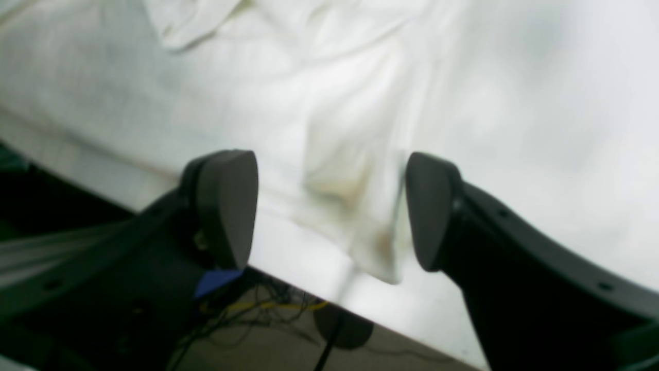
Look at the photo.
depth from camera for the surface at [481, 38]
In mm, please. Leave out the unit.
148

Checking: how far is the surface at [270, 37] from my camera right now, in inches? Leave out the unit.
7.2

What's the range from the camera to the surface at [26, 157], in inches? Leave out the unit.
10.8

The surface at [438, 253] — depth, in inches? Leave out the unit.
3.2

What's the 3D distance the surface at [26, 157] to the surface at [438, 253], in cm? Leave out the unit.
38.7

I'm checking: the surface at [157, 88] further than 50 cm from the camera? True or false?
False

